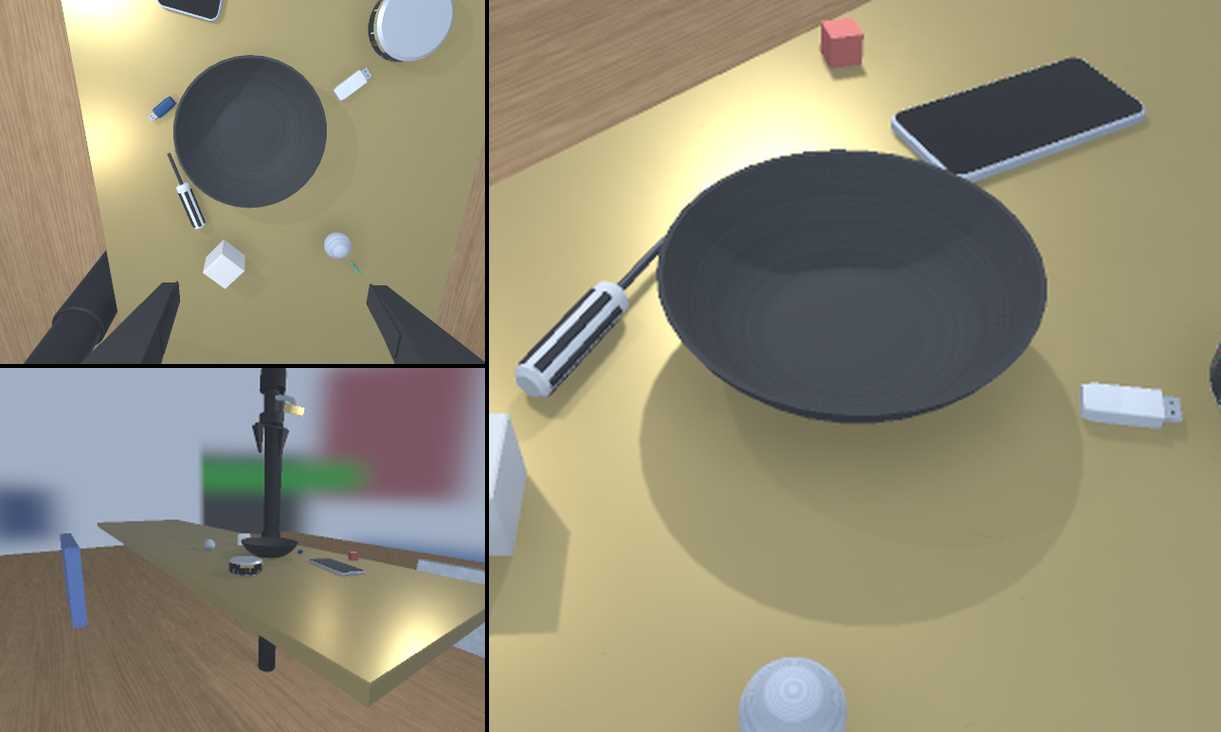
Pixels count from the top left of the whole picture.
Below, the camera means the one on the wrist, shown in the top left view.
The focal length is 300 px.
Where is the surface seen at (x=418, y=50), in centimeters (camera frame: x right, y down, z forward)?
(20.3, -15.1, 35.1)

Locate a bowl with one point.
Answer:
(249, 131)

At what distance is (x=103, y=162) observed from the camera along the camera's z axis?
43.7cm

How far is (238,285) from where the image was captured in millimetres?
507

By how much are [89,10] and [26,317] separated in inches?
63.01

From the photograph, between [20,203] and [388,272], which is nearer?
[388,272]

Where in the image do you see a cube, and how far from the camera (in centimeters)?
(224, 265), 44.2 centimeters

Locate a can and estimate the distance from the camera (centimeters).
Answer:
(410,27), 34.3 centimeters

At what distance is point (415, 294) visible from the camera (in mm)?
509

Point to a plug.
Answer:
(162,108)

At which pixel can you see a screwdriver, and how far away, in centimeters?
(189, 199), 43.3 centimeters

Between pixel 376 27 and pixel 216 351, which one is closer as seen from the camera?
pixel 376 27

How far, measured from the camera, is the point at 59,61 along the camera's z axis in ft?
3.462

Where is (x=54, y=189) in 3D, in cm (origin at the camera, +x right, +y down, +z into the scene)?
(-75.2, 3.2, 121.8)

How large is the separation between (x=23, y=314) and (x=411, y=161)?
68.68 inches

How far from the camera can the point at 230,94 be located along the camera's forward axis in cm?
39.6

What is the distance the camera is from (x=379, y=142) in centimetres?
42.3

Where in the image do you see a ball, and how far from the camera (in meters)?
(338, 245), 0.438 meters

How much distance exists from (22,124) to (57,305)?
32.97 inches

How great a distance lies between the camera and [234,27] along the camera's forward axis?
0.376 m

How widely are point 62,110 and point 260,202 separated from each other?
1018mm

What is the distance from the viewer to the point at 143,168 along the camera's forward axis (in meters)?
0.440

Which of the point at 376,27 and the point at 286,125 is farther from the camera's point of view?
the point at 286,125
